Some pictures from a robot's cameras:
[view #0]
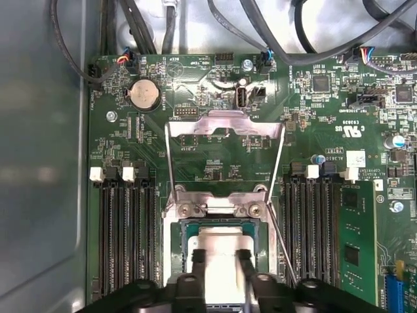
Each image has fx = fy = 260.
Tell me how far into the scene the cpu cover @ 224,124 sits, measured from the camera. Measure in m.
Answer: 0.131 metres.
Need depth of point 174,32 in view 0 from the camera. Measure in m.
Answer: 0.200 metres.
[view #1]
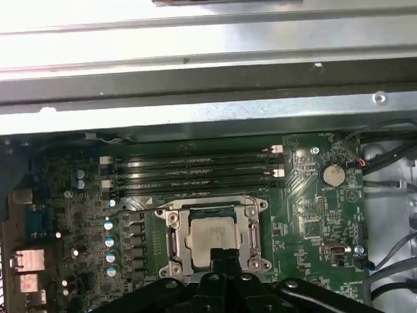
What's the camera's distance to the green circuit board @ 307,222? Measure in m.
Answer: 0.239 metres.
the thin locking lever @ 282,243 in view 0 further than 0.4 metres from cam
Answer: No.
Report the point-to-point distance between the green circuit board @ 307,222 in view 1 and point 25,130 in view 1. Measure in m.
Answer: 0.226 metres.
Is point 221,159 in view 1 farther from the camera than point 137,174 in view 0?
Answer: Yes.
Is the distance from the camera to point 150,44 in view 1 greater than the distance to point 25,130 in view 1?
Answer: Yes.
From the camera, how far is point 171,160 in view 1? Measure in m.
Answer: 0.236 metres.
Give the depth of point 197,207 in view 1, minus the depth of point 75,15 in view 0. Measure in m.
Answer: 0.068 metres.
